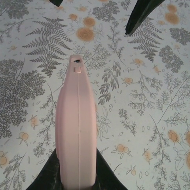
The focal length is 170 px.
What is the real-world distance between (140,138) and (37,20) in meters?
0.328

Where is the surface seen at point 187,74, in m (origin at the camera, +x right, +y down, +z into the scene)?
(0.204, -0.047, 0.411)

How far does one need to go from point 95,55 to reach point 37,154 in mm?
227

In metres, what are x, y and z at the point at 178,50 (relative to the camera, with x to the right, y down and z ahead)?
(0.198, -0.107, 0.437)

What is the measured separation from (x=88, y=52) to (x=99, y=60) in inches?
1.14

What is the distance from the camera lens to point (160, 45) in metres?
0.429

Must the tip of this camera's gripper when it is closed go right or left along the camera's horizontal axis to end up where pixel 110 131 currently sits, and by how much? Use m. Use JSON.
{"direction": "right", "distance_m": 0.038}

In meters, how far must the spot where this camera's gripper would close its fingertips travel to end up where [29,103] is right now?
0.222

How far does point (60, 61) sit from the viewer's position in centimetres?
34.1

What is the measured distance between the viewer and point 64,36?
36.9 centimetres

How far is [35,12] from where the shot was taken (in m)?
0.378

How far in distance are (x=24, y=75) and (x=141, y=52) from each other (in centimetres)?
26.2

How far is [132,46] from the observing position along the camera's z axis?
405 mm

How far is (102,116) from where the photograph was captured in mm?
316

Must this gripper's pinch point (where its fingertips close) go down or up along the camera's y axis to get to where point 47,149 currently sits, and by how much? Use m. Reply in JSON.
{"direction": "down", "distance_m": 0.054}

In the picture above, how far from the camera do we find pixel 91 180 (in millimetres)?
63

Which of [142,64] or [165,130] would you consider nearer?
[165,130]

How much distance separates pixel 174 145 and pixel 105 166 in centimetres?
30.3

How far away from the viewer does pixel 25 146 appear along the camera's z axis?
0.857ft

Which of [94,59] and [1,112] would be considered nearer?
[1,112]

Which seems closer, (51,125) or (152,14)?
(51,125)

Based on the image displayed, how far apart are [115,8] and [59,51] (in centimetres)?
20.6

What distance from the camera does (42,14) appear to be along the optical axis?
14.97 inches

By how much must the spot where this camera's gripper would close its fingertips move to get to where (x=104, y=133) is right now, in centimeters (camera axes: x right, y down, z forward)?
(2.7, 3.3, 21.0)

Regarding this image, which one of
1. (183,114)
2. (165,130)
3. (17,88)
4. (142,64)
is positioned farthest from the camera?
(142,64)

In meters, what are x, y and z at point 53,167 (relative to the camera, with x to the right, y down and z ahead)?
(-0.016, 0.029, 0.066)

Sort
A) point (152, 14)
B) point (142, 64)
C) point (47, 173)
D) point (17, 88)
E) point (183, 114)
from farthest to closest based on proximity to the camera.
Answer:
point (152, 14) → point (142, 64) → point (183, 114) → point (17, 88) → point (47, 173)
